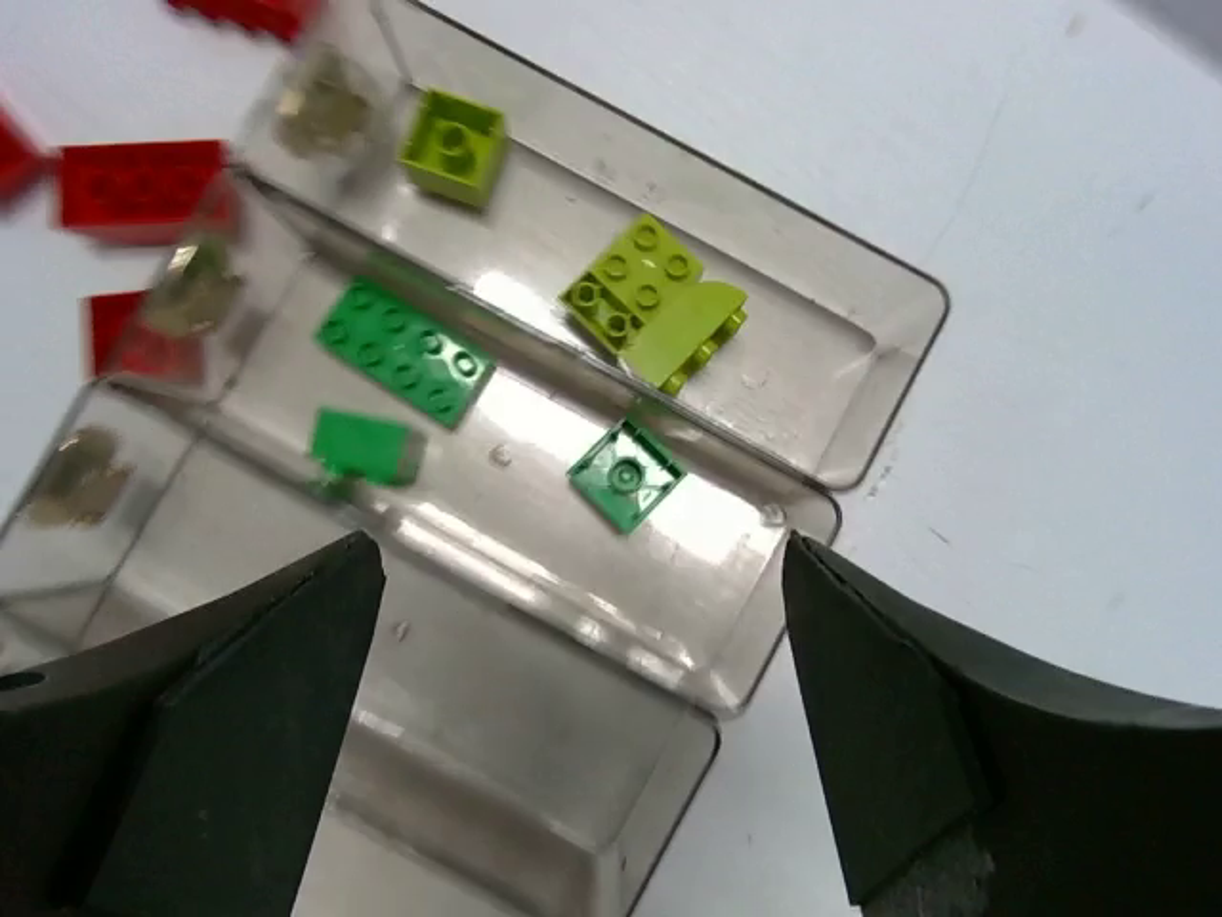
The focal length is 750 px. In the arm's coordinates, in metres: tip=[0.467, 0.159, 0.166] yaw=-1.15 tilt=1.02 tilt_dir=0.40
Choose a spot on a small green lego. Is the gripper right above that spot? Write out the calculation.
Small green lego: pixel (451, 153)
Spot straight below the gripper: (582, 560)
Error right in the image ≈ -0.051 m
Error up in the image ≈ 0.151 m
Image right, in the arm's axes = (cos(yaw), sin(yaw)) = (cos(-1.15), sin(-1.15)) = (0.408, -0.913)
Image up, in the arm's axes = (-sin(yaw), cos(yaw)) = (0.913, 0.408)
Move = error right × image right + error up × image up = -0.051 × (0.408, -0.913) + 0.151 × (0.913, 0.408) = (0.117, 0.108) m
Goal = tip + move = (0.467, 0.159) + (0.117, 0.108) = (0.584, 0.267) m
Distance to move = √(0.117² + 0.108²) = 0.159 m
Lined up (within 0.02 m)? 0.159 ≥ 0.02, so no
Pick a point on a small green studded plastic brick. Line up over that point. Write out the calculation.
Small green studded plastic brick: pixel (375, 333)
Spot straight below the gripper: (582, 560)
Error right in the image ≈ -0.080 m
Error up in the image ≈ 0.085 m
Image right, in the arm's axes = (cos(yaw), sin(yaw)) = (cos(-1.15), sin(-1.15)) = (0.408, -0.913)
Image up, in the arm's axes = (-sin(yaw), cos(yaw)) = (0.913, 0.408)
Move = error right × image right + error up × image up = -0.080 × (0.408, -0.913) + 0.085 × (0.913, 0.408) = (0.045, 0.108) m
Goal = tip + move = (0.467, 0.159) + (0.045, 0.108) = (0.512, 0.267) m
Distance to move = √(0.045² + 0.108²) = 0.117 m
Lined up to begin with (within 0.02 m)? 0.117 ≥ 0.02, so no
